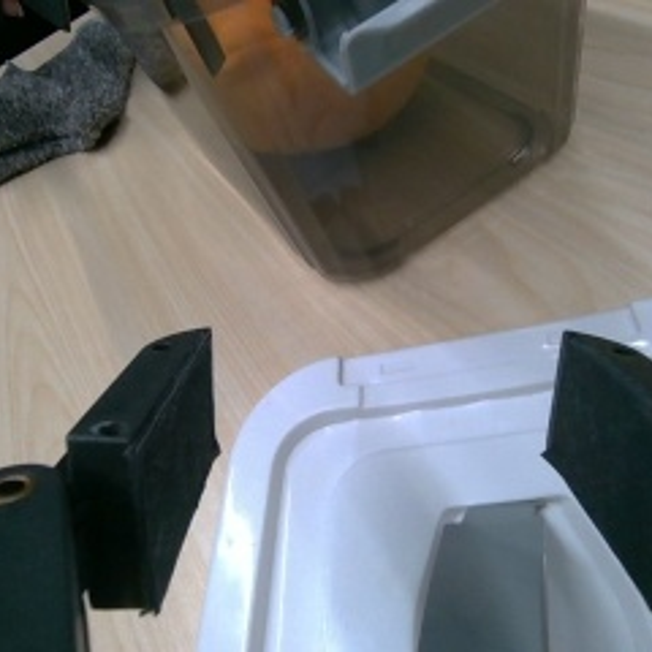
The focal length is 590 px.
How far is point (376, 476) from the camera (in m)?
0.169
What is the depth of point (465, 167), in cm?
21.6
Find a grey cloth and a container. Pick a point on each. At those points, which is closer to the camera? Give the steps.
Grey cloth: at (39, 115), depth ≈ 38.5 cm
Container: at (387, 107), depth ≈ 18.1 cm
Compare the depths: 18.1 < 38.5
Answer: container
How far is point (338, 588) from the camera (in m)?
0.153
